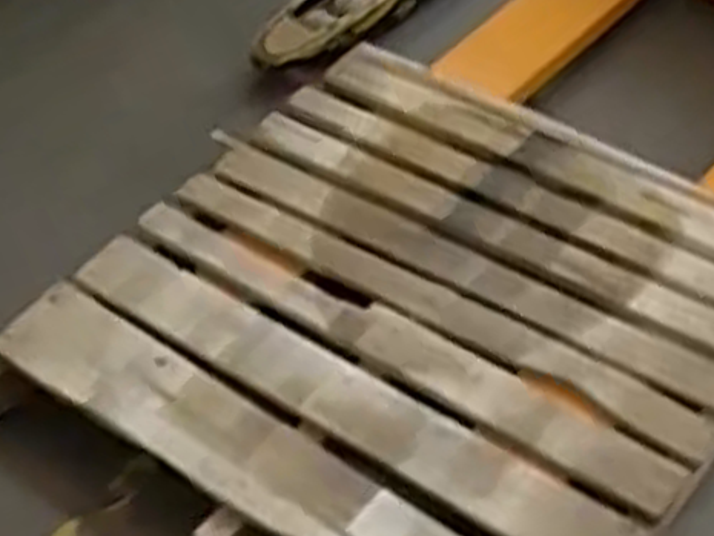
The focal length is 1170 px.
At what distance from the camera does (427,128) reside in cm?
209.8

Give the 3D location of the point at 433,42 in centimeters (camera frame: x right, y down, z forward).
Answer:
(16.0, -46.8, 245.1)

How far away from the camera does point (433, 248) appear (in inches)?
74.64

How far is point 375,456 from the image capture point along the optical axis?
1585 mm

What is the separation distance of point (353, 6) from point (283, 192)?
59.2 centimetres

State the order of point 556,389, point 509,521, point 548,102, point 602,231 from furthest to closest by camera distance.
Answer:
point 548,102 > point 602,231 > point 556,389 > point 509,521

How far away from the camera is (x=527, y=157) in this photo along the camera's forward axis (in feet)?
6.641

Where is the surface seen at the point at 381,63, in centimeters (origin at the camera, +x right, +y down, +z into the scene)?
(4.6, -38.0, 220.1)

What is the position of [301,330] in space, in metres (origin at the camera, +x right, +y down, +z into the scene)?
(-0.082, 0.094, 1.744)

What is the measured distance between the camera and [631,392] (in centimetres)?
165.7

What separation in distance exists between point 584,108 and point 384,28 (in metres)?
0.464

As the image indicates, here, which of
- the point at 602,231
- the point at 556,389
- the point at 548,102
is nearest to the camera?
the point at 556,389

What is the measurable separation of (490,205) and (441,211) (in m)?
0.082

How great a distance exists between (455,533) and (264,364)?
38.7 cm

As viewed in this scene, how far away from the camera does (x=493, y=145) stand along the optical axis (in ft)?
6.726

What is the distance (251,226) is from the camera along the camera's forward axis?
1990 millimetres

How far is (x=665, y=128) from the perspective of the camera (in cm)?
228.8

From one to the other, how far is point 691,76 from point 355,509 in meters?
1.241

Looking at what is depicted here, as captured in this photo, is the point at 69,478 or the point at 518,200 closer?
the point at 69,478

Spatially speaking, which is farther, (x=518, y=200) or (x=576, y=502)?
(x=518, y=200)

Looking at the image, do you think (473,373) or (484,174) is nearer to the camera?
(473,373)

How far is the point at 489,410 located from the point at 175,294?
1.768 feet

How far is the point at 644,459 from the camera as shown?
5.148 feet
